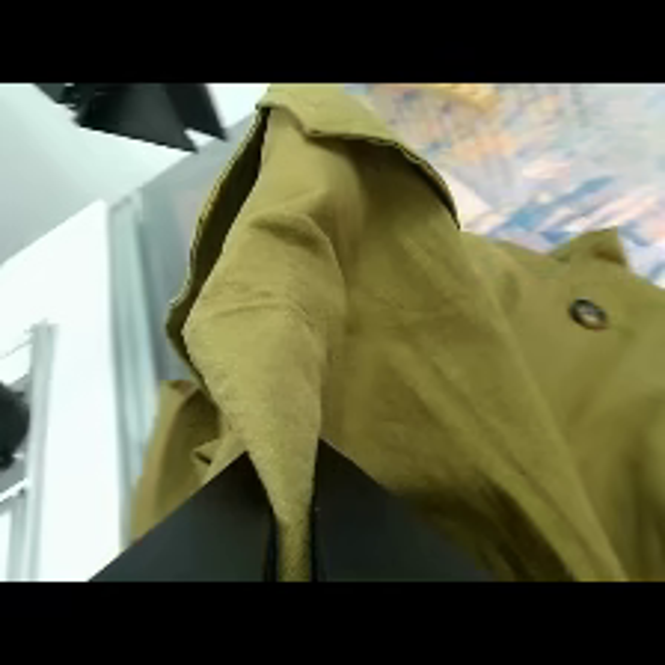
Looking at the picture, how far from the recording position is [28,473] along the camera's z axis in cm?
63.7

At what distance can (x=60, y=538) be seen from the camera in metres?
0.569

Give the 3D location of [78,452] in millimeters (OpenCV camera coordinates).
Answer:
(-200, 79, 648)

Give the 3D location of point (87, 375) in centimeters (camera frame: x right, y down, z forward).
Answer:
(-21.9, 0.7, 74.1)

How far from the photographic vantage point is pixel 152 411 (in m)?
0.644

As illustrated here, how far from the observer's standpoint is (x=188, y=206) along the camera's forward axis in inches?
37.42

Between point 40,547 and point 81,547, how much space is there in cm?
4.9

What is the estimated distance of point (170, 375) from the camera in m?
0.669

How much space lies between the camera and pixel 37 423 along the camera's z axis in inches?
27.08

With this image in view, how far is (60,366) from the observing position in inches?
30.72

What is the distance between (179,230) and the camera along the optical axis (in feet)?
2.973

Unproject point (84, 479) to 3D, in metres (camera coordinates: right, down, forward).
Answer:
(-0.183, 0.099, 0.611)

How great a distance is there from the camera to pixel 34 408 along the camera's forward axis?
70.4cm
